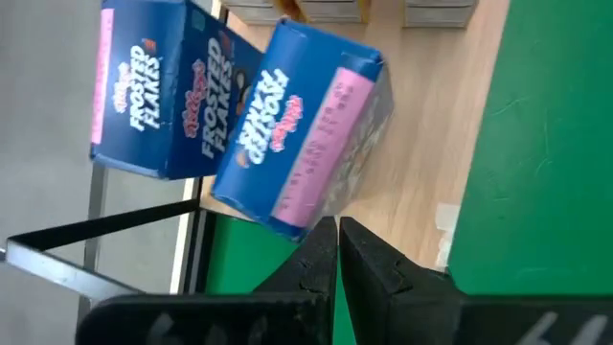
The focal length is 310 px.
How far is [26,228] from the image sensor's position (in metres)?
1.54

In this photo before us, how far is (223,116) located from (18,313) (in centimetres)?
220.9

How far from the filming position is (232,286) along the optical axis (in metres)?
0.31

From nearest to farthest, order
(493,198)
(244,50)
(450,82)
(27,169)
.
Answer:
(244,50) → (450,82) → (493,198) → (27,169)

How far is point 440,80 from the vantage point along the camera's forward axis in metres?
0.20

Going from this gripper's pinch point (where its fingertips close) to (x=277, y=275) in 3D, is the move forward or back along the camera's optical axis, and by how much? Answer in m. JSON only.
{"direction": "back", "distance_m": 0.043}

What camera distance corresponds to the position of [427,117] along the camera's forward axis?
20.9 centimetres

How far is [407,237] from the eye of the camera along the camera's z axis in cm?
21.6

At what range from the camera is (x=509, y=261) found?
0.24m

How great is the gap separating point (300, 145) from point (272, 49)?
0.112 ft

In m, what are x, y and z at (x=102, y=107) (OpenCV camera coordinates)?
(-0.085, -0.028, 0.126)

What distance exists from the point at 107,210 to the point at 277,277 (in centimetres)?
158.9

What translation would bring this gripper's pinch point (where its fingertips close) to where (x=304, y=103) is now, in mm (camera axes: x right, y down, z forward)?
(-12, -43, -8)

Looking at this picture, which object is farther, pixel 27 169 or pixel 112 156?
pixel 27 169

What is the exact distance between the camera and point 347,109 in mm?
100

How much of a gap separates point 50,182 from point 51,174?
0.04 metres

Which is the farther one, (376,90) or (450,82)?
(450,82)

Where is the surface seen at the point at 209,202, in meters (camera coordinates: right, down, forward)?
(-0.083, 0.023, 0.258)

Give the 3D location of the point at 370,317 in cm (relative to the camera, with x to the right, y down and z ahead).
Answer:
(1.4, 3.2, 6.9)

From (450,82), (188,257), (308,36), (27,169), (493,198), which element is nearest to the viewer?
(308,36)

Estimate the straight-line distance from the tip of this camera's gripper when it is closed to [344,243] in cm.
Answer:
2.1

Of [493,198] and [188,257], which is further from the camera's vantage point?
[188,257]

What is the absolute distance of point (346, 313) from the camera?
0.28 metres

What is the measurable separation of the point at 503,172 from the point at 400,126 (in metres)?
0.09

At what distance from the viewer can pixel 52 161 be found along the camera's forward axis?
1.46m

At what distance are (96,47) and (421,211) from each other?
5.330 ft

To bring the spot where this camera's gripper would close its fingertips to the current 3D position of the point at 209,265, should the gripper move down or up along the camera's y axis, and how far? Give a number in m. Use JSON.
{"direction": "down", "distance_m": 0.073}
